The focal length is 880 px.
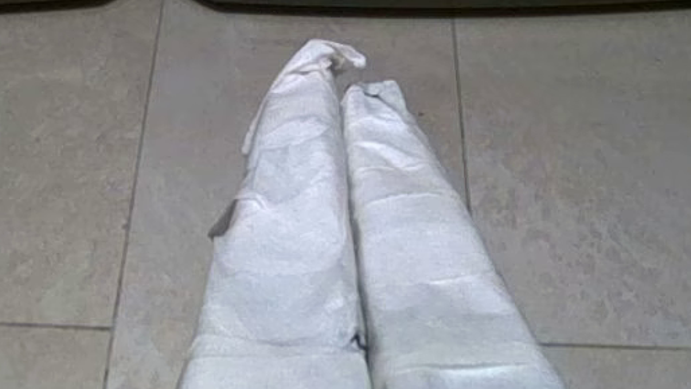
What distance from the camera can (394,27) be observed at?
1.064 m

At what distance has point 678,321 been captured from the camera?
0.897 metres

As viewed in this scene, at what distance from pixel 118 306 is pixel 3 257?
13.9cm

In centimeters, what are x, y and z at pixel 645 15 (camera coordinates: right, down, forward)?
(35.7, -21.8, 109.0)

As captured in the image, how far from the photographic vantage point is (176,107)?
3.261 feet

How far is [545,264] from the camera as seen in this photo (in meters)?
0.919

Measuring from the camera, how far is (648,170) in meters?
0.981

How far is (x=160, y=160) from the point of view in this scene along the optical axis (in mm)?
958

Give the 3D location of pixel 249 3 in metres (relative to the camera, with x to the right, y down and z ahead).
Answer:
(-0.121, -0.232, 1.043)

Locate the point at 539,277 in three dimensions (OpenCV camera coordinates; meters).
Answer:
(0.189, 0.082, 0.912)

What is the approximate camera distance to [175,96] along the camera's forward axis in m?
1.000

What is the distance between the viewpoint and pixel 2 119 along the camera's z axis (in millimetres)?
973

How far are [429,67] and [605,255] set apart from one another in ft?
0.945

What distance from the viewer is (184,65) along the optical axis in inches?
40.27

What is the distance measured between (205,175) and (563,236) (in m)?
0.383
